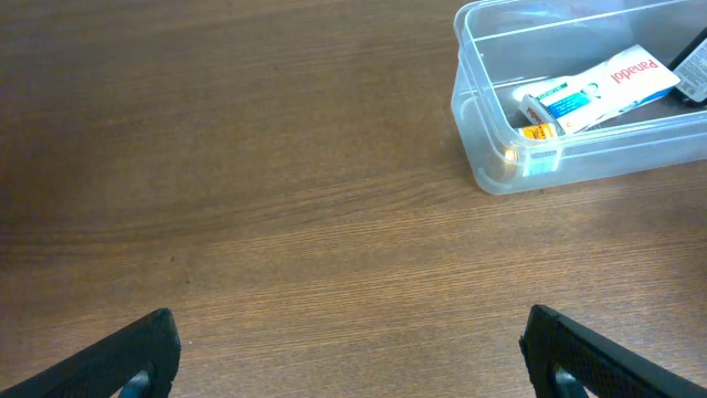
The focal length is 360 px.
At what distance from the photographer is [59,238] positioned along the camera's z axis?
330 mm

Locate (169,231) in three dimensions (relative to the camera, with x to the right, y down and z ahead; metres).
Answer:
(-0.168, 0.029, 0.324)

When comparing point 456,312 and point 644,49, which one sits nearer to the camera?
point 456,312

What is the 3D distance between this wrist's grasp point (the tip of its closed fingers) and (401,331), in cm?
19.7

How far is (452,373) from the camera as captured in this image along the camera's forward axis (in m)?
0.26

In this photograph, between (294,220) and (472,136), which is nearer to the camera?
(472,136)

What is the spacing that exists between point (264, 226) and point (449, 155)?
0.18m

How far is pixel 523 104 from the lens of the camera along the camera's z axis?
327 millimetres

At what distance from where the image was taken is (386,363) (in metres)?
0.27

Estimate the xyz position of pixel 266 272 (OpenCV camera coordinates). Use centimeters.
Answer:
(-7.4, 6.1, 30.2)

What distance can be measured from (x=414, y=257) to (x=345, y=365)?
0.10 metres

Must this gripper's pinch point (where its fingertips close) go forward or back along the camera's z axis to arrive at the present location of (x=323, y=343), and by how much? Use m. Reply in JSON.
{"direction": "forward", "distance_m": 0.181}

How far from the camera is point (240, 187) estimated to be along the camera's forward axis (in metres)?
0.34

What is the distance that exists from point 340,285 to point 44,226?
0.29m

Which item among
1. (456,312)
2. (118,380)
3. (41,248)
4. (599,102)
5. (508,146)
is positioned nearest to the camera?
(118,380)

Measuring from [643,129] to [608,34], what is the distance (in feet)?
0.49

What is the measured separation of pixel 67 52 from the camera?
429 mm

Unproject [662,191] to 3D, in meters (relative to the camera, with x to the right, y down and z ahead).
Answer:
(0.264, -0.007, 0.304)

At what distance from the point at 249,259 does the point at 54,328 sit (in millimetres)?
170

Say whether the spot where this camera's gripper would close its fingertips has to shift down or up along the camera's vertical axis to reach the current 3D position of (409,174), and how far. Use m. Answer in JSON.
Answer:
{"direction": "up", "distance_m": 0.057}

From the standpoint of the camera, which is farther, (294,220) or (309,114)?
(309,114)

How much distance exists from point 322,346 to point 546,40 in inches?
12.63

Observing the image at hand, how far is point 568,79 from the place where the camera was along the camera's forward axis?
12.42 inches

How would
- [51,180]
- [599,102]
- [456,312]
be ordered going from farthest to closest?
[51,180] → [599,102] → [456,312]

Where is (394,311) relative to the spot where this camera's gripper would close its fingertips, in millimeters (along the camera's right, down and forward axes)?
(33, 54, 187)

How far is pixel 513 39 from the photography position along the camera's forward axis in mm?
303

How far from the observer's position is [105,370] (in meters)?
0.07
